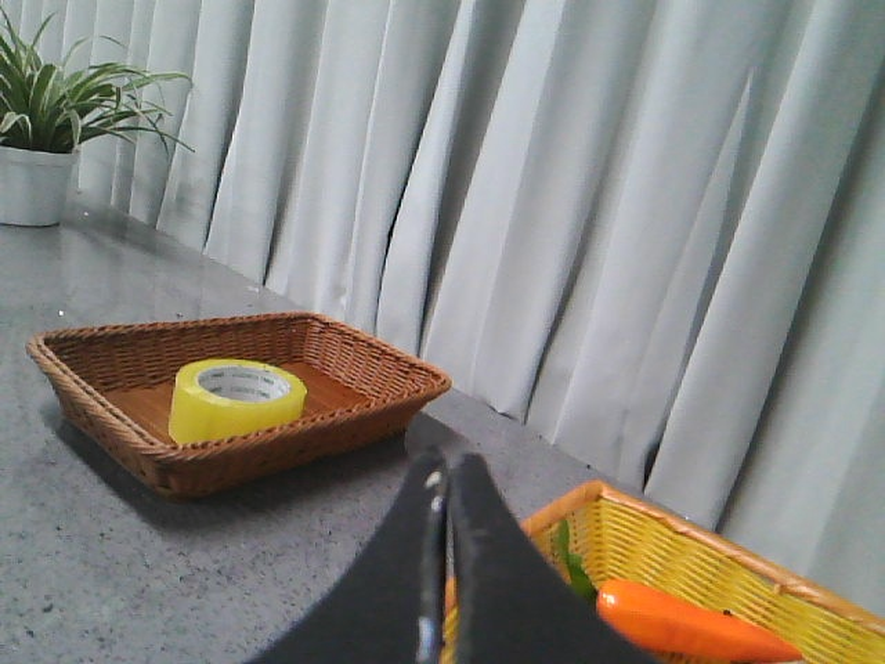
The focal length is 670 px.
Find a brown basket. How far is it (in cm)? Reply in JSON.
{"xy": [112, 374], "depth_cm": 63.3}
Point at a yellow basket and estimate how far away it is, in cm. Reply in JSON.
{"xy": [625, 538], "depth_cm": 54.0}
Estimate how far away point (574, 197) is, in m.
0.749
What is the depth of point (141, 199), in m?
1.356
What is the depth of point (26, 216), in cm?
112.3
